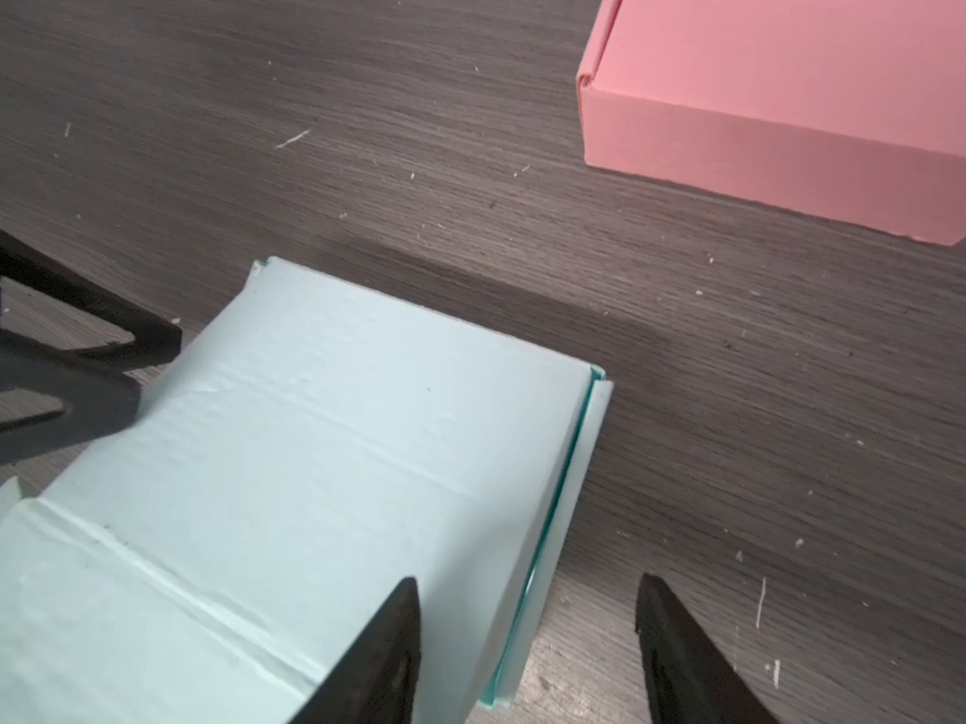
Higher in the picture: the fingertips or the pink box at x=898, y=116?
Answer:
the pink box at x=898, y=116
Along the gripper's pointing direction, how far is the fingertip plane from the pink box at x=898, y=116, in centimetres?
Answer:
8.6
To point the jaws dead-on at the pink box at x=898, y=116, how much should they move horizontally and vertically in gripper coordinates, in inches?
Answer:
right: 4.5; up: 3.8
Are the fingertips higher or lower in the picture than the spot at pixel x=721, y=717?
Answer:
higher
